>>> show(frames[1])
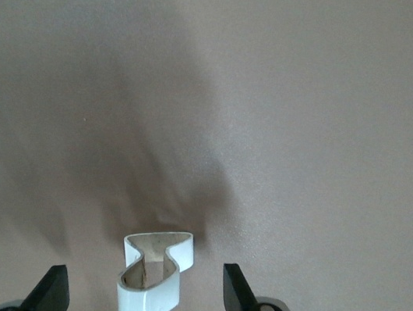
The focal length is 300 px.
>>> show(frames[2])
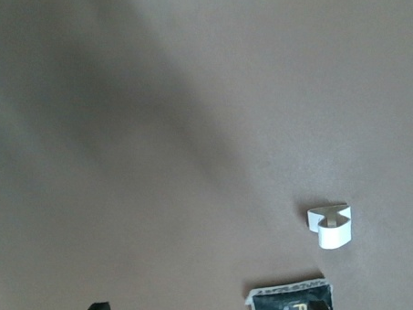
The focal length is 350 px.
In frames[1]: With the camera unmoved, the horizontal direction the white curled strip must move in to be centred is right.
